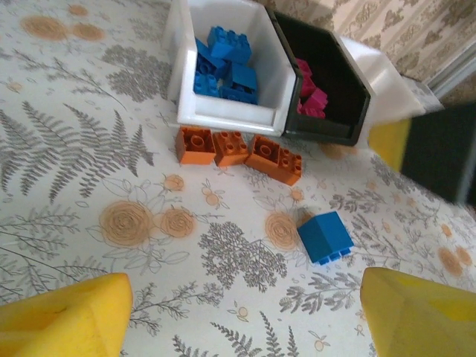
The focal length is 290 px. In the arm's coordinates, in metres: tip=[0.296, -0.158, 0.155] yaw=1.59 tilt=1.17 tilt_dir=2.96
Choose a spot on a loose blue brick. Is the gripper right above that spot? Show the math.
Loose blue brick: pixel (325, 236)
Going straight down, the gripper lands at: (156, 347)
Offset right in the image ~ 0.134 m
Offset up in the image ~ 0.095 m
Image right, in the arm's axes = (cos(yaw), sin(yaw)) = (cos(1.59), sin(1.59)) = (-0.019, 1.000)
Image up, in the arm's axes = (-sin(yaw), cos(yaw)) = (-1.000, -0.019)
Move = offset right * image right + offset up * image up = 0.134 * (-0.019, 1.000) + 0.095 * (-1.000, -0.019) = (-0.098, 0.132) m
New position = tip + move = (0.296, -0.158) + (-0.098, 0.132) = (0.198, -0.026) m
Length of the move = sqrt((-0.098)**2 + 0.132**2) = 0.164 m
Lined up (within 0.02 m)? 0.164 >= 0.02, so no
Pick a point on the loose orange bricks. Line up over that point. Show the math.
Loose orange bricks: pixel (232, 147)
Going straight down, the gripper lands at: (156, 347)
Offset right in the image ~ 0.038 m
Offset up in the image ~ 0.175 m
Image right, in the arm's axes = (cos(yaw), sin(yaw)) = (cos(1.59), sin(1.59)) = (-0.019, 1.000)
Image up, in the arm's axes = (-sin(yaw), cos(yaw)) = (-1.000, -0.019)
Move = offset right * image right + offset up * image up = 0.038 * (-0.019, 1.000) + 0.175 * (-1.000, -0.019) = (-0.176, 0.035) m
New position = tip + move = (0.296, -0.158) + (-0.176, 0.035) = (0.120, -0.123) m
Length of the move = sqrt((-0.176)**2 + 0.035**2) = 0.179 m
Lined up to begin with (within 0.02 m)? 0.179 >= 0.02, so no
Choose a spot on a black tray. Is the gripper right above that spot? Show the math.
Black tray: pixel (323, 134)
Going straight down, the gripper lands at: (156, 347)
Offset right in the image ~ 0.157 m
Offset up in the image ~ 0.236 m
Image right, in the arm's axes = (cos(yaw), sin(yaw)) = (cos(1.59), sin(1.59)) = (-0.019, 1.000)
Image up, in the arm's axes = (-sin(yaw), cos(yaw)) = (-1.000, -0.019)
Move = offset right * image right + offset up * image up = 0.157 * (-0.019, 1.000) + 0.236 * (-1.000, -0.019) = (-0.239, 0.153) m
New position = tip + move = (0.296, -0.158) + (-0.239, 0.153) = (0.057, -0.005) m
Length of the move = sqrt((-0.239)**2 + 0.153**2) = 0.284 m
Lined up (within 0.02 m)? 0.284 >= 0.02, so no
